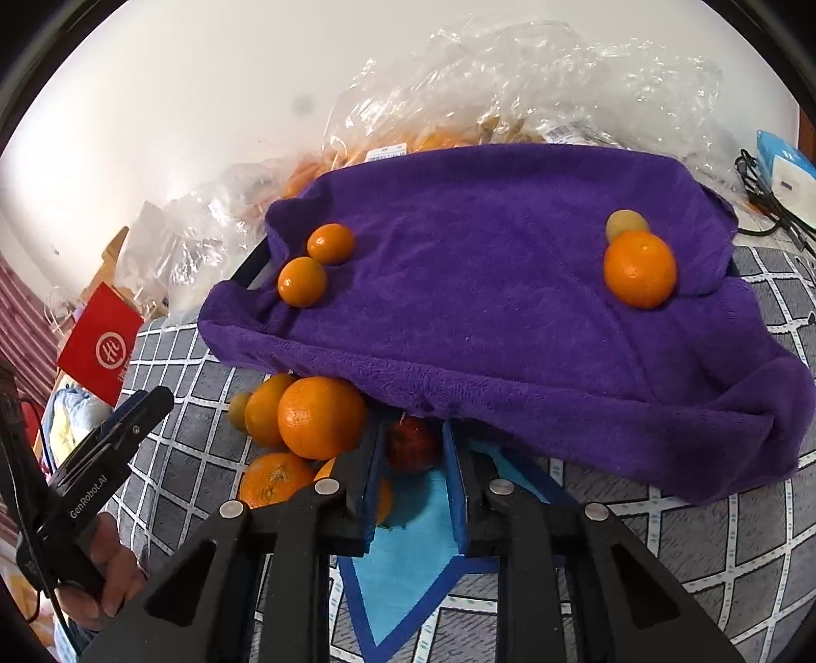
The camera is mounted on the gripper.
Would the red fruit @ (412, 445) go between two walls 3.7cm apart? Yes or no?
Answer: yes
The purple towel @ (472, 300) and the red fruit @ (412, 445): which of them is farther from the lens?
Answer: the purple towel
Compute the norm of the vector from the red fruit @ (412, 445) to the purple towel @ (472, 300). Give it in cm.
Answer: approximately 8.4cm
